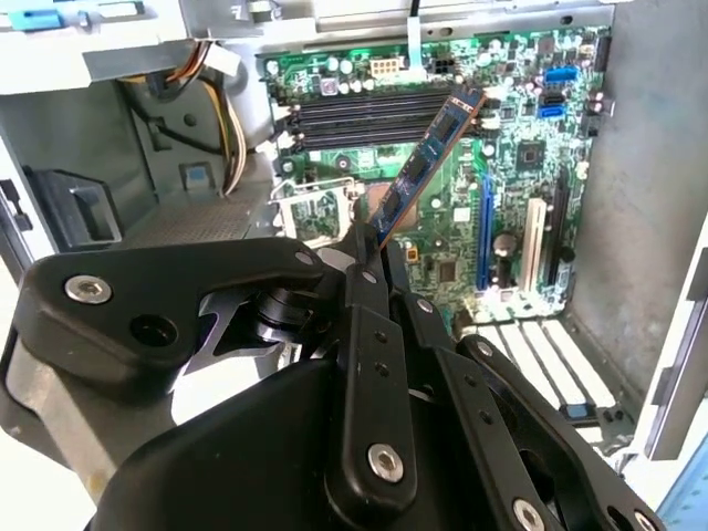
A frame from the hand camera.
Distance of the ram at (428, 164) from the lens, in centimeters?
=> That's 14.6 cm.
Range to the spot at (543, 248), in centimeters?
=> The camera is 37.8 cm from the spot at (543, 248).
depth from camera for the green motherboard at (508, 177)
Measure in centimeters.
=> The green motherboard at (508, 177) sits about 34.9 cm away.
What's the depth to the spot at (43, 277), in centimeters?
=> Looks like 6.7 cm.
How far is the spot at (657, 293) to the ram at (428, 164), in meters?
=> That's roughly 0.227 m.
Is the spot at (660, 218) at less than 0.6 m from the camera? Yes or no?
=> Yes.
